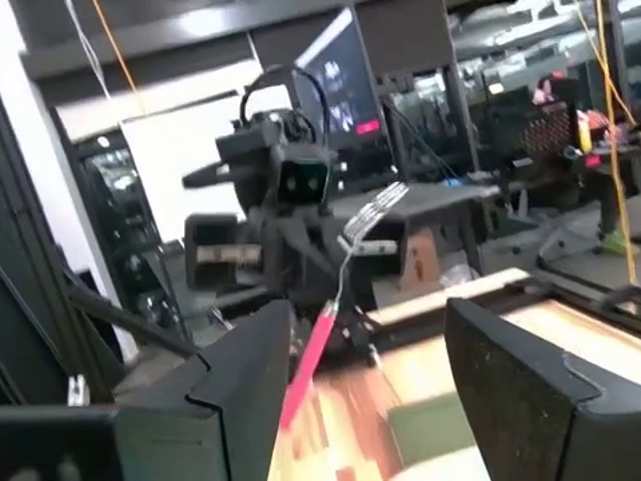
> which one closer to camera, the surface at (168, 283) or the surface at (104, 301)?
the surface at (104, 301)
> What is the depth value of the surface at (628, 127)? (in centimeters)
255 centimetres
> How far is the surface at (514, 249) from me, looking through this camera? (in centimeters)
343 centimetres
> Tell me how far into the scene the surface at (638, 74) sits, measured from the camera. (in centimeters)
388 centimetres
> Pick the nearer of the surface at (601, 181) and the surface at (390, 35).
the surface at (601, 181)
